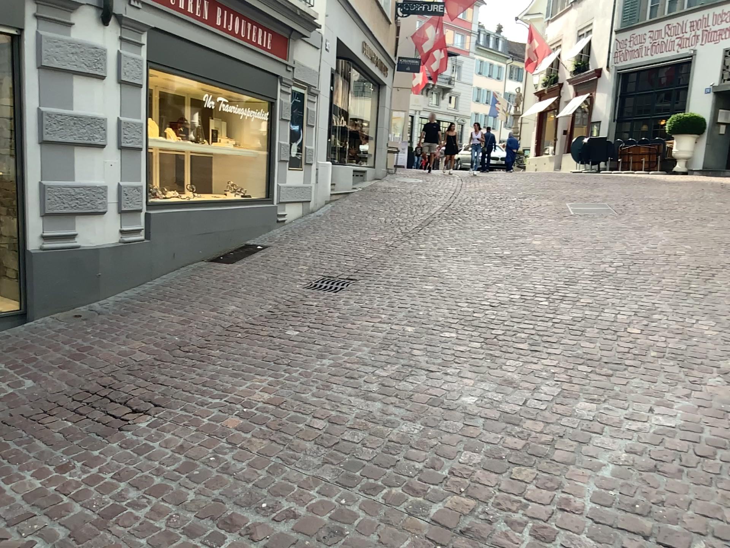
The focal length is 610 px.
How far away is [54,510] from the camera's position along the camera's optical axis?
237cm

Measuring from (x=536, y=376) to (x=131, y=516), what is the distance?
2235mm

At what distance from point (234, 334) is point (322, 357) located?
2.86 ft

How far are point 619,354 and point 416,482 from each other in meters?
2.03

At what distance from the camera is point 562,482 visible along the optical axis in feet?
7.91

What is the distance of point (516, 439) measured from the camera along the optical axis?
2750mm

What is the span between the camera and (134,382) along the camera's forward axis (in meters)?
3.61

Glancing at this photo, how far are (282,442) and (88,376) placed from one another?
1585 millimetres

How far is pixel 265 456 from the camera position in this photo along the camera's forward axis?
270 cm

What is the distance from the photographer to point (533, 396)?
10.5 feet

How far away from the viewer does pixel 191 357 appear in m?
3.98

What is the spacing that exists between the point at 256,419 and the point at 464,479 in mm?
1124

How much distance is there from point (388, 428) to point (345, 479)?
0.46m

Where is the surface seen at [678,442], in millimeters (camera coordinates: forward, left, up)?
(2695, -1417, -745)

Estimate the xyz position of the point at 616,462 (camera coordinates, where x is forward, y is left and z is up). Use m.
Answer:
(2.54, -1.07, -0.79)

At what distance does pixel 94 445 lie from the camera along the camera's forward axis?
2898mm

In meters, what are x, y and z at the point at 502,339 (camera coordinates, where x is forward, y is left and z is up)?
(4.20, -0.99, -0.45)

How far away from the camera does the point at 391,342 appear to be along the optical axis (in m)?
4.13
